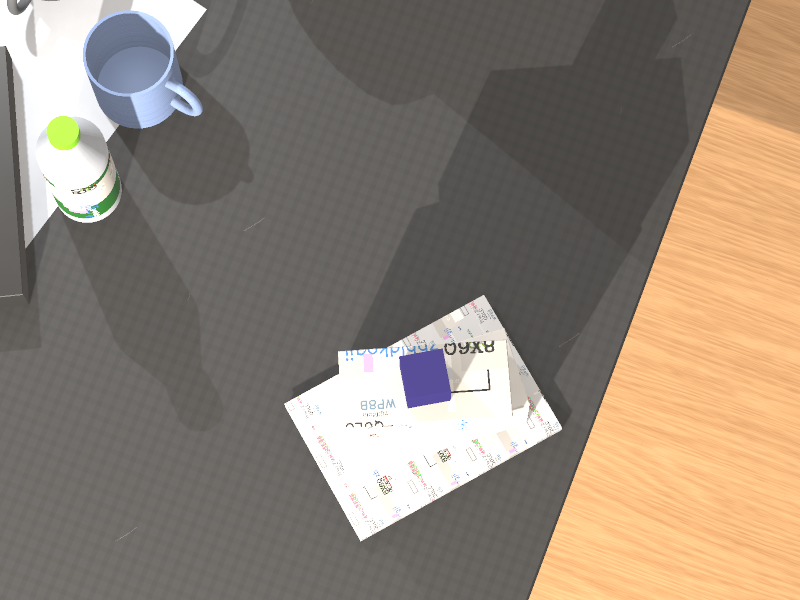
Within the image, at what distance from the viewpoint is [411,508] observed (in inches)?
98.86

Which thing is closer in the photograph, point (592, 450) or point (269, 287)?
point (269, 287)

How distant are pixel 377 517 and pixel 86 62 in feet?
1.72

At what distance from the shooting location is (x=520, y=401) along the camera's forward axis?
244.4 cm

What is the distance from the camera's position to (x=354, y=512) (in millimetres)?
2511

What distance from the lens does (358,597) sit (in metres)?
2.50

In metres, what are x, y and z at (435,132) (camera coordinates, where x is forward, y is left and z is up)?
(2.618, -0.036, 0.168)

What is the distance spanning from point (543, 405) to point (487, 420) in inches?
5.79

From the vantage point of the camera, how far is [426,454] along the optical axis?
252.4cm

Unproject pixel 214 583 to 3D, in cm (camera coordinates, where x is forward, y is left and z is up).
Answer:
(250.5, 17.8, -27.2)

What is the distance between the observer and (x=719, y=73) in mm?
2630

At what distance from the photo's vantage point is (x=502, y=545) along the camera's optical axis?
2.51m

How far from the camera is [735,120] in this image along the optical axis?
3.38m

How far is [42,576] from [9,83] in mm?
491

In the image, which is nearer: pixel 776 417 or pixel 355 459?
pixel 355 459

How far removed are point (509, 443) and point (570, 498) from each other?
0.74 metres

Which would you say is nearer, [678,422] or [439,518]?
[439,518]
